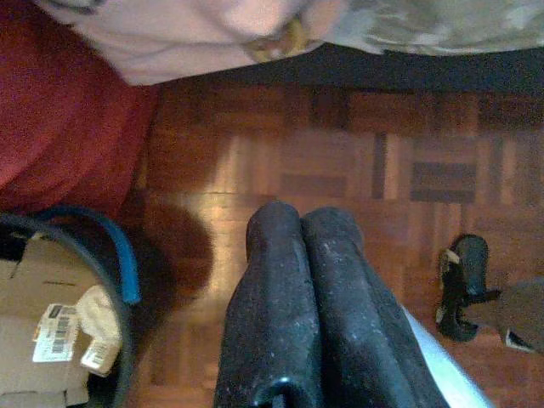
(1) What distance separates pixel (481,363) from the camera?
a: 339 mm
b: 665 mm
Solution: b
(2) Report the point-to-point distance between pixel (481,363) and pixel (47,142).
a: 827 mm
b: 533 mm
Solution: a
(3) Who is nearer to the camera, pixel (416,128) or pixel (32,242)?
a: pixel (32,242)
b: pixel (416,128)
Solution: a
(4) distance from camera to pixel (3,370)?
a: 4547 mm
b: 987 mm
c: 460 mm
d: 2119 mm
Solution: c
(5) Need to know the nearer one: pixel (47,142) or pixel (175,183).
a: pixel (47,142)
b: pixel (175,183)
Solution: a
